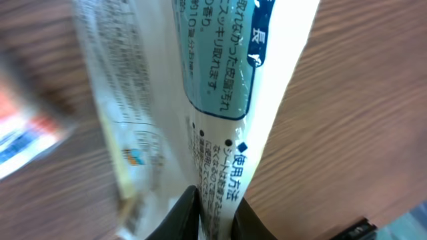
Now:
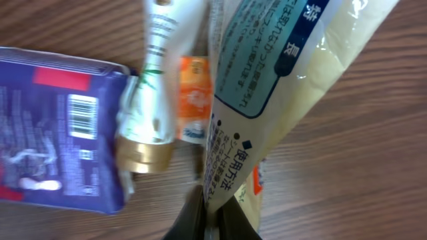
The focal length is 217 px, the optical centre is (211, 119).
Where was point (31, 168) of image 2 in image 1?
out of view
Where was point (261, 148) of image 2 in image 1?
moved
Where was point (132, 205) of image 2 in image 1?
out of view
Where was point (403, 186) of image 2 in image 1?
hidden
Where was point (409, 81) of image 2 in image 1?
hidden
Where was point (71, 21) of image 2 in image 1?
out of view
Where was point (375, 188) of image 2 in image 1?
hidden
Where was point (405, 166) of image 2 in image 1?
hidden
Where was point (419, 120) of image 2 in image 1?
hidden
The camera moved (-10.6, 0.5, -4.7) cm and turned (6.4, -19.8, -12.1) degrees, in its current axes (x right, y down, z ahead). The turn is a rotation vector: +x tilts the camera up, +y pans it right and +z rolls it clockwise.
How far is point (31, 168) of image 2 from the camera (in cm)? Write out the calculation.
Same point in image 1: out of view, so can't triangulate
Depth ~ 17.3 cm
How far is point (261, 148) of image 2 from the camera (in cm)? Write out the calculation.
Same point in image 1: it moved, so can't triangulate
Depth ~ 7.3 cm
